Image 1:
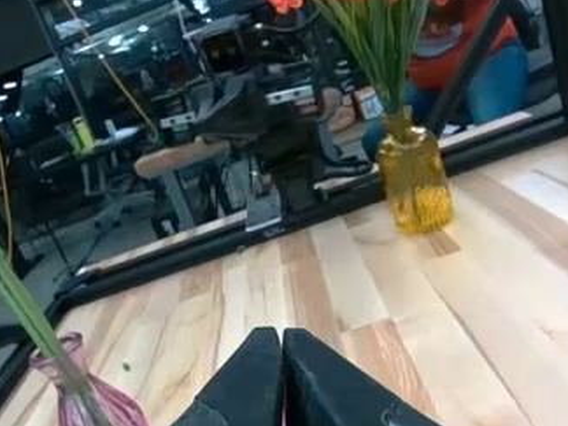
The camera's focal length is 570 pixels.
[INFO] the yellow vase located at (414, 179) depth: 60 cm
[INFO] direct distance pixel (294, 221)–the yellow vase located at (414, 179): 20 cm
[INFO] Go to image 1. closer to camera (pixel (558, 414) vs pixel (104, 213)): Pixel (558, 414)
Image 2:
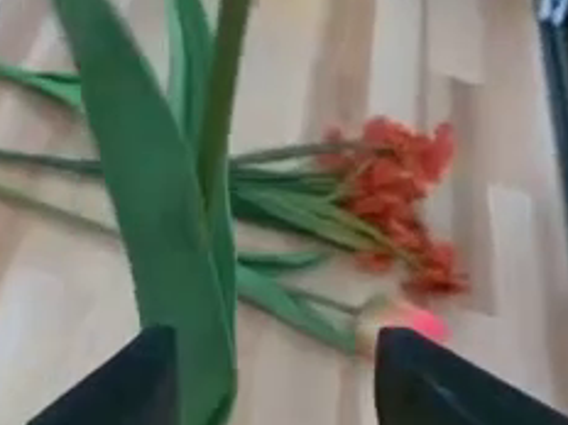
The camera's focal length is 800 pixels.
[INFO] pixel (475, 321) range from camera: 46 cm
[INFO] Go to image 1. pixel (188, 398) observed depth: 45 cm
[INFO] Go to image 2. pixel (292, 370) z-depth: 40 cm
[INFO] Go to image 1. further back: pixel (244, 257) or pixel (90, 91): Pixel (90, 91)
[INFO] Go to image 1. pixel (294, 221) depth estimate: 75 cm
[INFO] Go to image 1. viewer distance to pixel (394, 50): 56 cm
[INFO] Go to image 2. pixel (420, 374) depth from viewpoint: 9 cm
